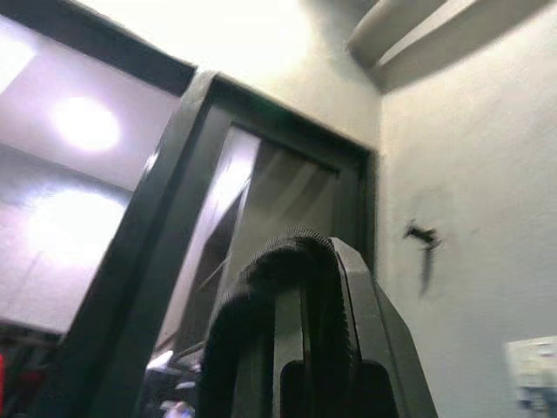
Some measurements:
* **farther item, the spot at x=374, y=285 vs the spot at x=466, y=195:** the spot at x=466, y=195
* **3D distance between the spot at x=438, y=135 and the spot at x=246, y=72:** 55 centimeters
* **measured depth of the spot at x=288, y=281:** 8 centimeters
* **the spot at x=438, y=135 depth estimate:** 93 centimeters
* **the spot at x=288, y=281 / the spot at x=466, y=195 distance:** 81 centimeters
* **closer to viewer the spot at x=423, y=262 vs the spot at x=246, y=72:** the spot at x=423, y=262
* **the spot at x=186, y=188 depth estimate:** 80 centimeters
